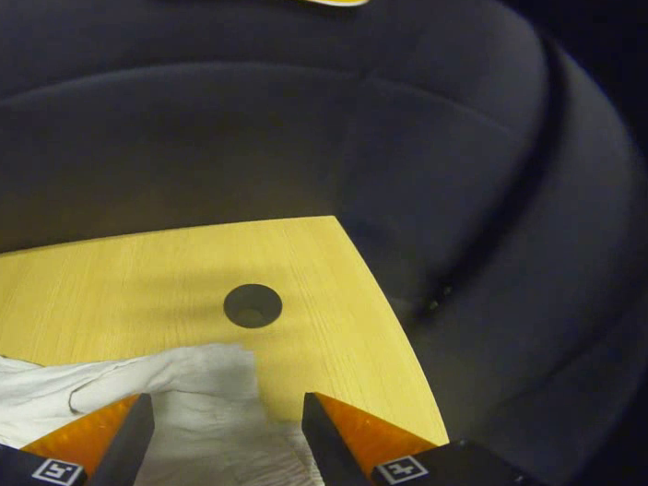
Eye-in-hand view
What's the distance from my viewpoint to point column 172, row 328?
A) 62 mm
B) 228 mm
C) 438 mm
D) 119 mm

B)

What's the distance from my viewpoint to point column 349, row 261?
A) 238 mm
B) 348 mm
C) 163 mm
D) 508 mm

B)

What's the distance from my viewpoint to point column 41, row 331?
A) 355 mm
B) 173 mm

B)

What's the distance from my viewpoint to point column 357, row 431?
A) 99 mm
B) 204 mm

A)

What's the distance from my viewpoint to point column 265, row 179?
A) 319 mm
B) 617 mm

A)

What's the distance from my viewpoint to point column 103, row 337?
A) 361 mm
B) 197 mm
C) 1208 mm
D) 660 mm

B)

